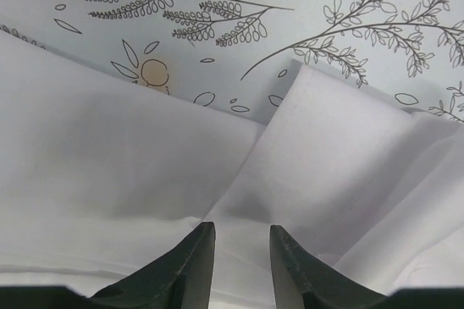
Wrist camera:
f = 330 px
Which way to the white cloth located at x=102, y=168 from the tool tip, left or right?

left

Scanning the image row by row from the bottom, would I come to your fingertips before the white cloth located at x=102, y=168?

yes

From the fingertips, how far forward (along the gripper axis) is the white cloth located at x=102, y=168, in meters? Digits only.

0.016

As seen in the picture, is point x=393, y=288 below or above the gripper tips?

below

